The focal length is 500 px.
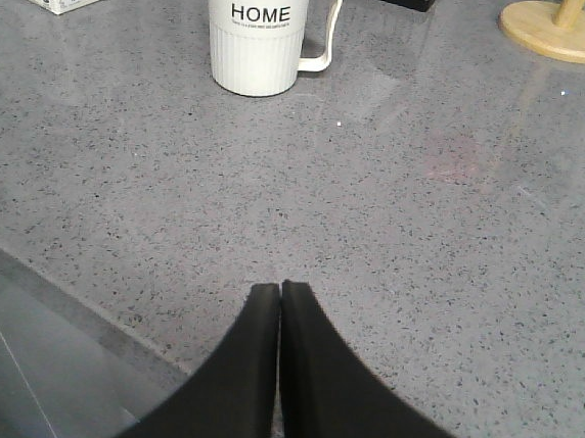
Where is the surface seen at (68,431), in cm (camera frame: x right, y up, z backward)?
(-10.7, -10.1, -24.3)

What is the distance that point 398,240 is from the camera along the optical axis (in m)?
0.324

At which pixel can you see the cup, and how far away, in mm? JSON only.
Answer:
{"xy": [260, 38], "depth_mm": 386}

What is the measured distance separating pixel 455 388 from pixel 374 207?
0.129m

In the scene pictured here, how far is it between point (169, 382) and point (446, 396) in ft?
0.446

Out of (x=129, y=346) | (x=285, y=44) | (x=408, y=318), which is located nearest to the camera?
(x=129, y=346)

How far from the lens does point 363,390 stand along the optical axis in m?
0.073

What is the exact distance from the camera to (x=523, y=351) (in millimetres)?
277

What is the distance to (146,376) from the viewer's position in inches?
10.15

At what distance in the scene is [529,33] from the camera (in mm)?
554

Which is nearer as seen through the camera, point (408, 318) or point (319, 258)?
point (408, 318)

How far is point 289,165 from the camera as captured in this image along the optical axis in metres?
0.365

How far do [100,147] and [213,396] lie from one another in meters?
0.323

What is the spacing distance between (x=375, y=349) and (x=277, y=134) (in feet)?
0.628

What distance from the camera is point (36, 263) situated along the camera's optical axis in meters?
0.283

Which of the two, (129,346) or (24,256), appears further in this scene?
(24,256)

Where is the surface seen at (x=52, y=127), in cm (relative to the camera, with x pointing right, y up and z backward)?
(-17.7, 6.8, -36.7)

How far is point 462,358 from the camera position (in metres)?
0.269
